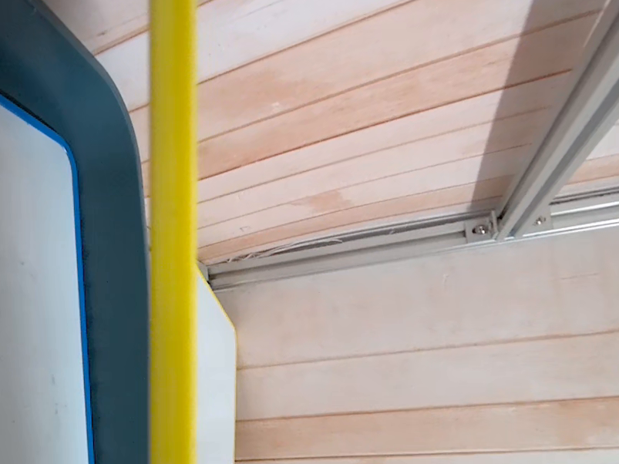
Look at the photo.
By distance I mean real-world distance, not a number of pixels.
The distance from pixel column 122, row 32 to pixel column 331, row 354 is 53.3 cm.
In this image, the depth of pixel column 122, row 32 is roughly 31.0 cm.
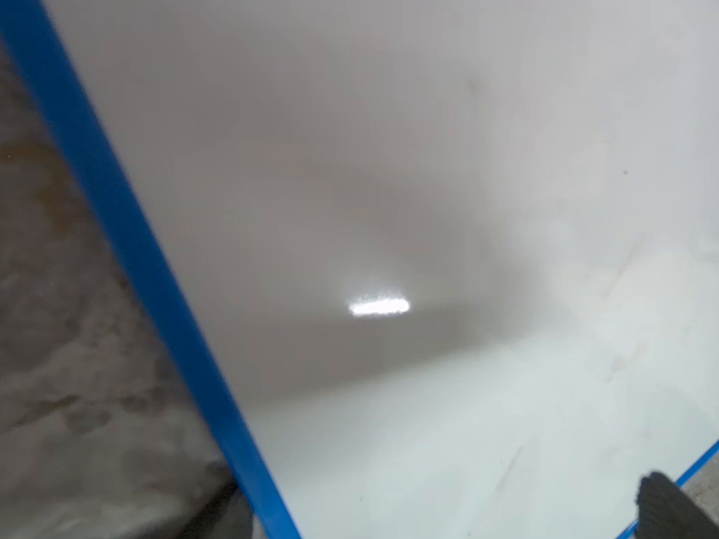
The distance from pixel column 548, row 247 to pixel column 637, row 468 is 12.4 cm.
In this image, the depth of pixel column 124, row 178 is roughly 7.2 cm.
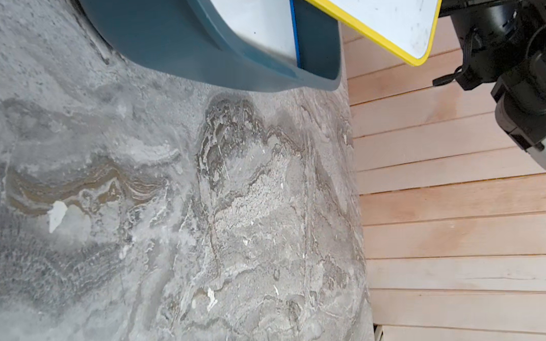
The distance from pixel column 78, row 297 to pixel column 295, row 115 is 31.4 cm.
In this image, the depth of pixel column 49, row 51 is roughly 14.6 cm.
